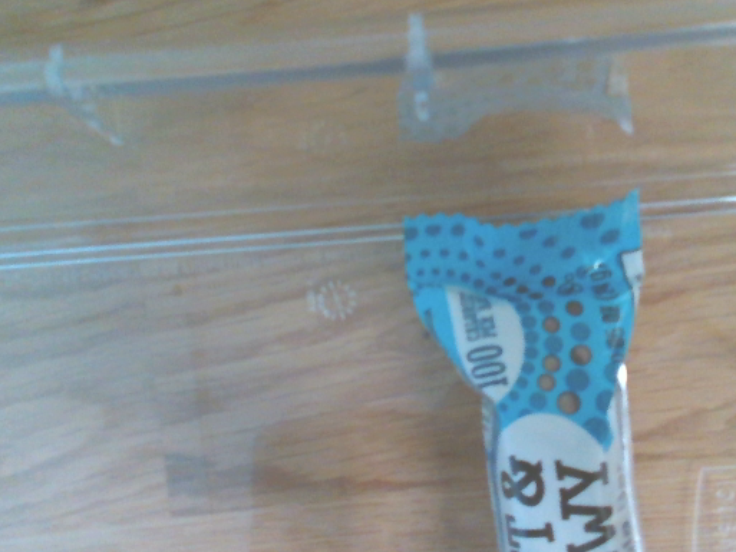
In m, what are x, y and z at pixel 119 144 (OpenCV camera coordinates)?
(-0.049, -0.026, 0.175)

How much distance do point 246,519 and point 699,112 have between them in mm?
119

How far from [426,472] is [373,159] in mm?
63

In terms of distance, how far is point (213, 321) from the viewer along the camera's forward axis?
0.17m

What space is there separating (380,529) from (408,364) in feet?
0.11

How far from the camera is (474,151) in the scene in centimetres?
16.8

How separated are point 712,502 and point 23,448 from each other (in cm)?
13.6

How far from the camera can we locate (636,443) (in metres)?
0.17

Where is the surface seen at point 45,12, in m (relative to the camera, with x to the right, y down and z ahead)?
(-0.064, -0.052, 0.176)

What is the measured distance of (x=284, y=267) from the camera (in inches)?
6.81

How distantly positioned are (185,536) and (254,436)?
24 mm

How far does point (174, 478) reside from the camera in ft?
0.58

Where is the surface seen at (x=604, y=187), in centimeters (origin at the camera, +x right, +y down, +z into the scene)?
(4.6, -1.7, 16.6)

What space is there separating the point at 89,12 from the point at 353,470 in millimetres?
105

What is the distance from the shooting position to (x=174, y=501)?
17.6cm

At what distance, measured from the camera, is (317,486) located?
173mm

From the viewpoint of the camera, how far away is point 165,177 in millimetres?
174

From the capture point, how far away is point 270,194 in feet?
0.57
